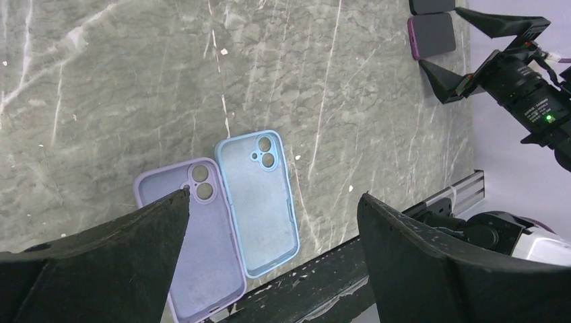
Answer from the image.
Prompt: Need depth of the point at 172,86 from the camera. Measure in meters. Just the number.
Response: 0.259

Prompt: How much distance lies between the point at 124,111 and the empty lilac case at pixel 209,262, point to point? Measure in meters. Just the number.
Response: 0.160

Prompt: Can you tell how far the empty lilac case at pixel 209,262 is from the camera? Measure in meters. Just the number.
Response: 0.288

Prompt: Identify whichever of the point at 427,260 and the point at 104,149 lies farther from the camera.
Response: point at 104,149

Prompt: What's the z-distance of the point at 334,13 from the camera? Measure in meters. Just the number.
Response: 0.375

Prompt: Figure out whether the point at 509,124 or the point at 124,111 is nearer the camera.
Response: point at 124,111

